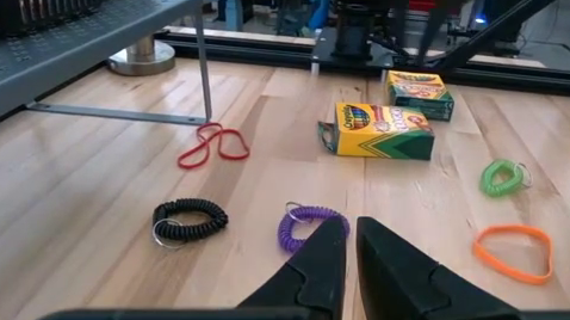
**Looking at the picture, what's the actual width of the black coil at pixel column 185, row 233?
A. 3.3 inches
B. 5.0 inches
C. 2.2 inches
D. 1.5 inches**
C. 2.2 inches

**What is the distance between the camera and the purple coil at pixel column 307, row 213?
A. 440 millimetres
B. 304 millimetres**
B. 304 millimetres

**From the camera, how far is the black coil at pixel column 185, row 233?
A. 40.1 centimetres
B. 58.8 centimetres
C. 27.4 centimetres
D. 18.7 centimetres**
C. 27.4 centimetres

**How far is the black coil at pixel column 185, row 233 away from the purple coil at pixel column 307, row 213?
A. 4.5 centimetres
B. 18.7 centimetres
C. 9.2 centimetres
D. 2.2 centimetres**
C. 9.2 centimetres

